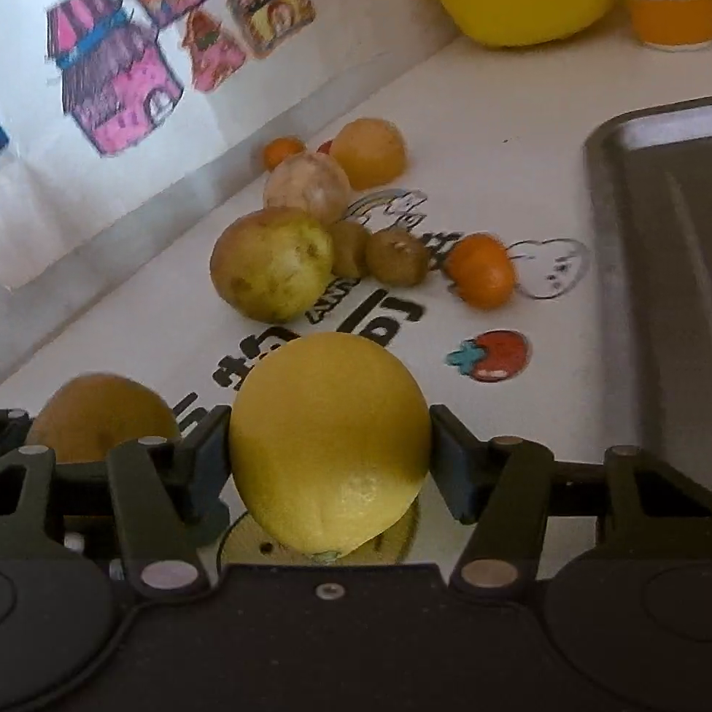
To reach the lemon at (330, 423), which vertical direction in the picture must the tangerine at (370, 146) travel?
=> down
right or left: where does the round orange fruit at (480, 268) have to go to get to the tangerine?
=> left
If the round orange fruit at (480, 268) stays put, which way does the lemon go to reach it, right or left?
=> right
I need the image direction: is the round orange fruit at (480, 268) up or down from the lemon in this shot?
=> up
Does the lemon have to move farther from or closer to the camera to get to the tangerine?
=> farther
